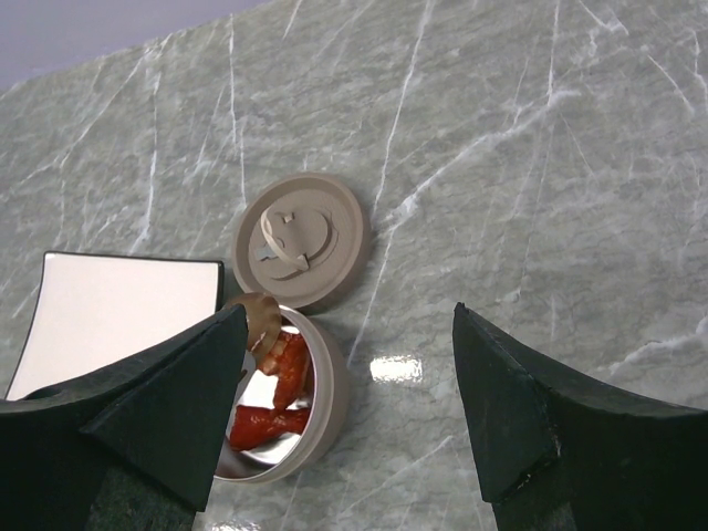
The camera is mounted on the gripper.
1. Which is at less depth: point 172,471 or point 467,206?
point 172,471
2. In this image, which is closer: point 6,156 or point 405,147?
point 405,147
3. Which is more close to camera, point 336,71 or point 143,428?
point 143,428
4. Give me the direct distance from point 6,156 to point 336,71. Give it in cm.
45.6
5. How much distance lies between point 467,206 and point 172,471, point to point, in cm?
27.2
